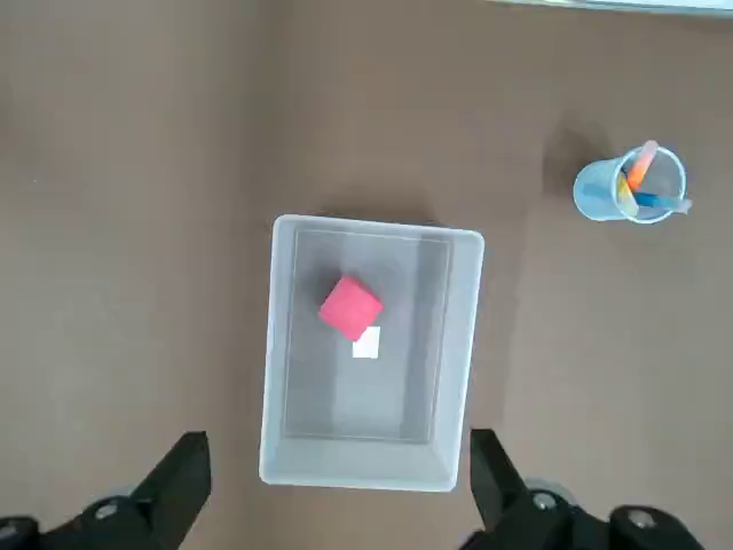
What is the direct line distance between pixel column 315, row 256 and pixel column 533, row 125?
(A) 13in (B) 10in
(A)
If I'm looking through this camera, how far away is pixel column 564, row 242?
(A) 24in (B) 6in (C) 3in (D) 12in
(A)
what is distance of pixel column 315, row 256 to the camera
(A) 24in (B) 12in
(A)
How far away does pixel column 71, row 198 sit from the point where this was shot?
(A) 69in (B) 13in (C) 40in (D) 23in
(D)
